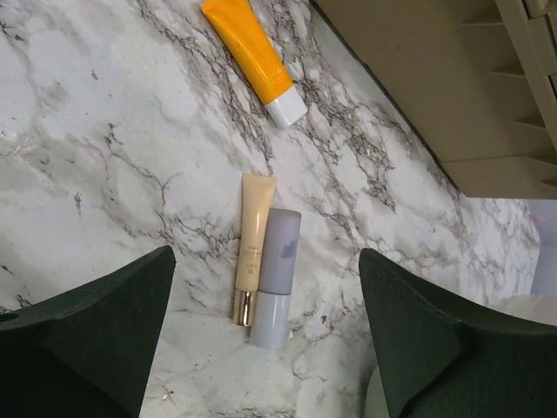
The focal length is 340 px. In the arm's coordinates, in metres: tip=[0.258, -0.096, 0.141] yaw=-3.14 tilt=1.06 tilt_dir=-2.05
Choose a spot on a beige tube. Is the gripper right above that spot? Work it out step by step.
Beige tube: pixel (258, 187)
Where the gripper would land: (158, 240)
Error right in the image ≈ 0.081 m
Error up in the image ≈ 0.042 m
Image right, in the arm's axes = (cos(yaw), sin(yaw)) = (cos(-3.14), sin(-3.14)) = (-1.000, -0.002)
Image up, in the arm's axes = (-sin(yaw), cos(yaw)) = (0.002, -1.000)
Move = error right × image right + error up × image up = 0.081 × (-1.000, -0.002) + 0.042 × (0.002, -1.000) = (-0.081, -0.042) m
Target = tip + move = (0.258, -0.096) + (-0.081, -0.042) = (0.177, -0.138) m
Distance to move = √((-0.081)² + (-0.042)²) = 0.091 m
Lined up (within 0.02 m)? 0.091 ≥ 0.02, so no
